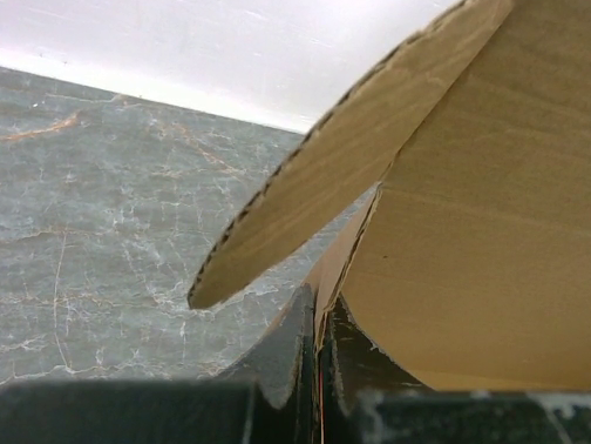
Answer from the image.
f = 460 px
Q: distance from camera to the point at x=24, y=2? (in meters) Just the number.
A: 0.467
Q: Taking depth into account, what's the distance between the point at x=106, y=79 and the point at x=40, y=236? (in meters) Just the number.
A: 0.238
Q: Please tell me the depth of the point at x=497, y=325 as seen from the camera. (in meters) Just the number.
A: 0.193
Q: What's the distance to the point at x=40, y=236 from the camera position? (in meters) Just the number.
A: 0.343
